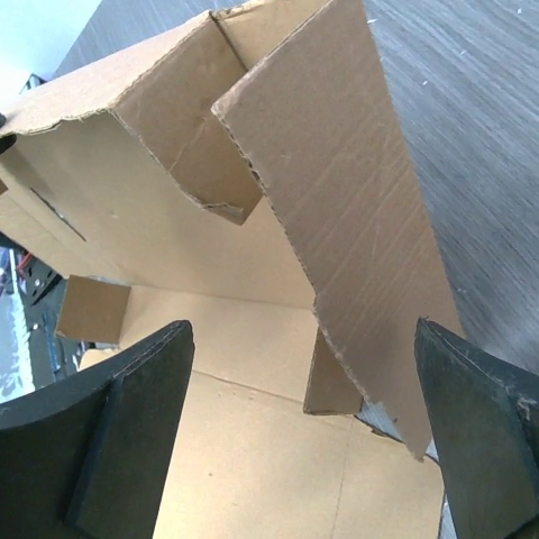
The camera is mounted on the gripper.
Along the tool axis, the cardboard at pixel x=218, y=168 sits beyond the tool tip by 0.045 m.
